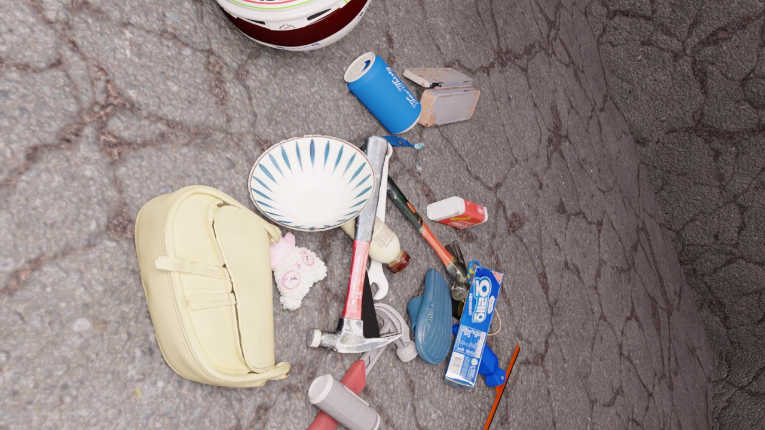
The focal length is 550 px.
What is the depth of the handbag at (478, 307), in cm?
114.1
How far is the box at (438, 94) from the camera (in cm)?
120.0
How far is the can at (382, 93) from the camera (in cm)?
99.9
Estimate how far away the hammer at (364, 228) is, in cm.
82.3
